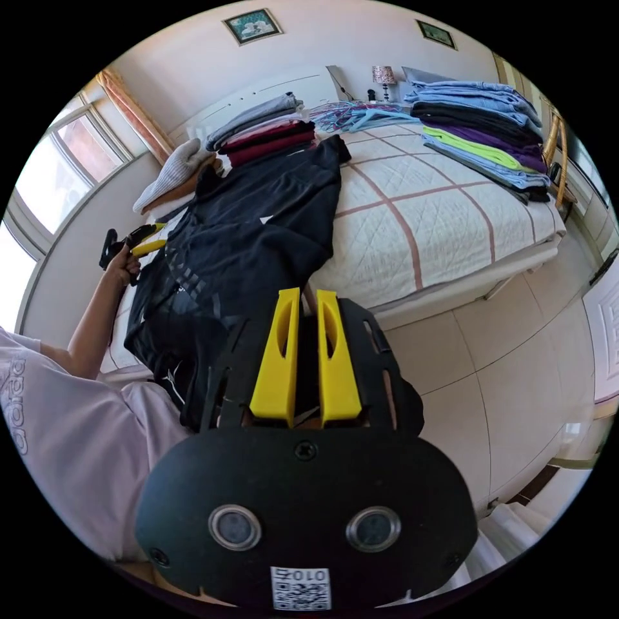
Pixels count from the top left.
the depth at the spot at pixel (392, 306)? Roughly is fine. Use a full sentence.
The camera sees the spot at pixel (392, 306) at a depth of 12 inches.
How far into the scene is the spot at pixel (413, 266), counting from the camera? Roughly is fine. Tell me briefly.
The depth of the spot at pixel (413, 266) is 10 inches.
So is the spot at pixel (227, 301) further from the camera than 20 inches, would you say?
No.
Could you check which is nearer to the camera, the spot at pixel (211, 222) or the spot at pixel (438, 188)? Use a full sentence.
Measured from the camera, the closer of the spot at pixel (211, 222) and the spot at pixel (438, 188) is the spot at pixel (438, 188).
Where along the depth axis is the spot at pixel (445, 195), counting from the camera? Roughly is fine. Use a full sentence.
The spot at pixel (445, 195) appears at a camera distance of 10 inches.
